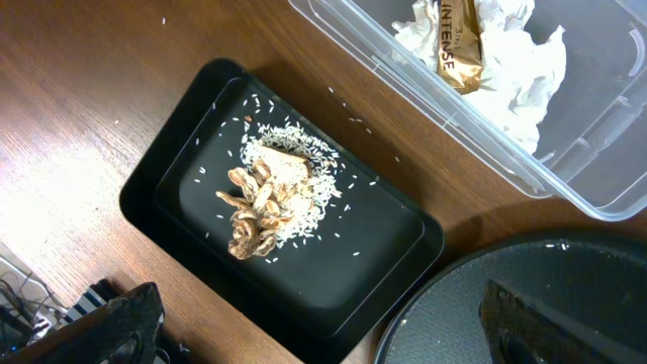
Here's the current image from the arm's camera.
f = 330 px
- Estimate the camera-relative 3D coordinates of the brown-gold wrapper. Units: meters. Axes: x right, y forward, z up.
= 0.113, 0.274, 0.115
